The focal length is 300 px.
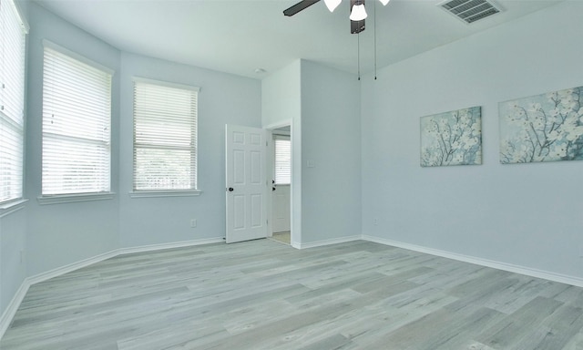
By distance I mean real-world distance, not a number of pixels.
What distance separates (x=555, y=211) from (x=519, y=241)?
1.57ft

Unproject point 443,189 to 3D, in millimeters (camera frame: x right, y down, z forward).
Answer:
(2101, 196, 4172)

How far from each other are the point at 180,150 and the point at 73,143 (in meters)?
1.46

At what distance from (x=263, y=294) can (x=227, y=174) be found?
8.40 ft

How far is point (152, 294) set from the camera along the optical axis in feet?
9.31

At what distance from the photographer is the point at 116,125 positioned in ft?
13.9

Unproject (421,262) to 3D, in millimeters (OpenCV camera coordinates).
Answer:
(1656, 1122, 3844)

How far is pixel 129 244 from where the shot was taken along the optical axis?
438cm

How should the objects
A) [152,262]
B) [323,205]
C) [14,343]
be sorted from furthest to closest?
[323,205] > [152,262] > [14,343]

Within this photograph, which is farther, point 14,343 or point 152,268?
point 152,268

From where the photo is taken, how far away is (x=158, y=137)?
464cm

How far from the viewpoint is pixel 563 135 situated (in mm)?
3117

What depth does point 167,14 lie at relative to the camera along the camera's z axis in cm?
335

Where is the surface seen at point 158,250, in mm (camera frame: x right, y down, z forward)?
(-2013, 1133, 4543)

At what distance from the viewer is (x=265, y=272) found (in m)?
3.50

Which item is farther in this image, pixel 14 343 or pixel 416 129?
pixel 416 129

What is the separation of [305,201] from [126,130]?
283 centimetres

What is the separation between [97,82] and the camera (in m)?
4.00

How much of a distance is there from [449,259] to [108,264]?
14.5ft

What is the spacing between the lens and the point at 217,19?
3.46 meters

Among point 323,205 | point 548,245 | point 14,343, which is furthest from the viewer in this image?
point 323,205

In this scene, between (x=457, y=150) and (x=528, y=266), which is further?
(x=457, y=150)

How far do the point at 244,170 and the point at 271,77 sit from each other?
5.73ft
